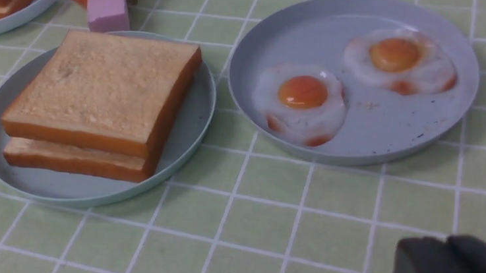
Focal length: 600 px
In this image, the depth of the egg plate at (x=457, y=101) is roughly 44.4 cm.
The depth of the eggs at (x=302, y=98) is 45.8 cm.
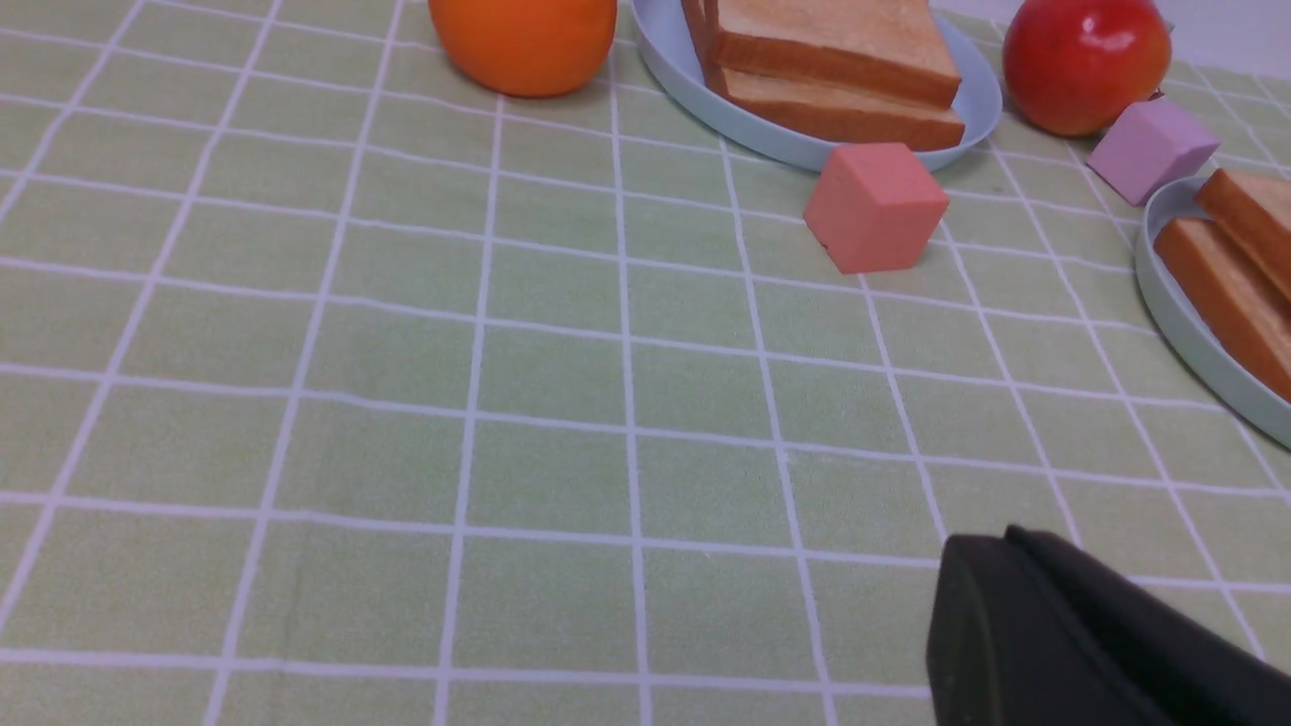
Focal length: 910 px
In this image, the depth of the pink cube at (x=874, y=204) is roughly 33.2 cm.
